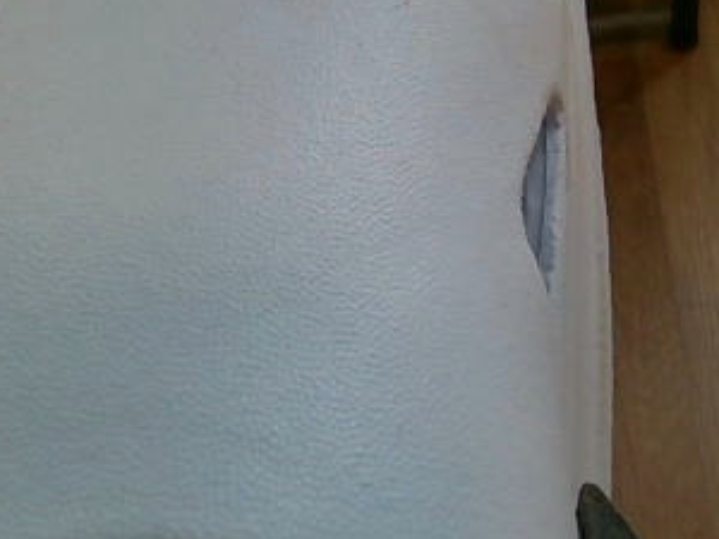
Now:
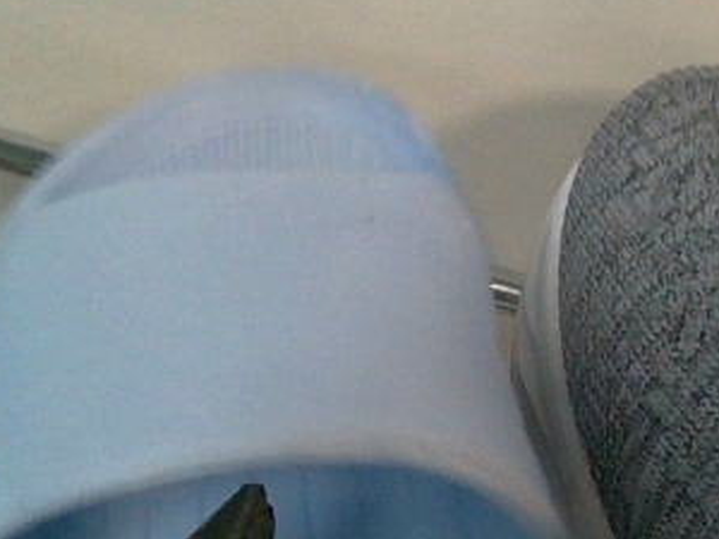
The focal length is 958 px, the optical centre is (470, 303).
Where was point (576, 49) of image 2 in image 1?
out of view
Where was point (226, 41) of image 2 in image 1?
out of view
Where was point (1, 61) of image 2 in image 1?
out of view
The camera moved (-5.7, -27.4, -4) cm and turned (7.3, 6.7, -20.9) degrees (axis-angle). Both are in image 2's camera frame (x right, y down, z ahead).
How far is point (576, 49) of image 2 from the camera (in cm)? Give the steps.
Match in image 1: out of view, so can't triangulate
Depth by eye ≈ 24.5 cm
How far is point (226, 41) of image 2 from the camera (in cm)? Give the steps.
Match in image 1: out of view, so can't triangulate
Depth by eye ≈ 26.2 cm
